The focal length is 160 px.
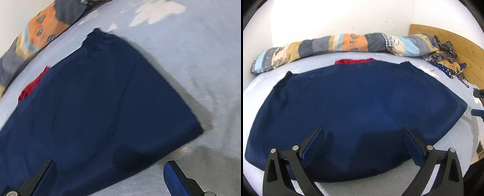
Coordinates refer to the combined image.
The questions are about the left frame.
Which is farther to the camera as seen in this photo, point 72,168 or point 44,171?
point 72,168

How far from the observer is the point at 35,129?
0.294 metres

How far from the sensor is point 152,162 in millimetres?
147

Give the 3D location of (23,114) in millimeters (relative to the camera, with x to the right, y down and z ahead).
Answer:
(-241, 37, 352)

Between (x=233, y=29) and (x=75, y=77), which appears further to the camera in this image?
(x=75, y=77)

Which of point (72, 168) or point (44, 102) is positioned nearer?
point (72, 168)

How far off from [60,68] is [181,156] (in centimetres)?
30.7

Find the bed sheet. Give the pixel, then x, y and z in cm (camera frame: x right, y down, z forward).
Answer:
(231, 63), at (13.7, -4.7, 16.3)

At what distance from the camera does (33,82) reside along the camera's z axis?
42.7 centimetres

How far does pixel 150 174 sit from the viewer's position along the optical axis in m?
0.153

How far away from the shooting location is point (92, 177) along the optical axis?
0.534 feet

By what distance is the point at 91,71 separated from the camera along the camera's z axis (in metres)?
0.287

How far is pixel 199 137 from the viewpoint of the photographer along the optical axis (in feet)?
0.476

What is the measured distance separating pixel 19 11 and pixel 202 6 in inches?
45.73

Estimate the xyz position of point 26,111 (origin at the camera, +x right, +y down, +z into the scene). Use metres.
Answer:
(-0.228, 0.027, 0.348)

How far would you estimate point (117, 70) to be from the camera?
0.793 ft

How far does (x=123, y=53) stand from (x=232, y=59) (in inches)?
6.40

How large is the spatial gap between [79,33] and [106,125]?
0.396m
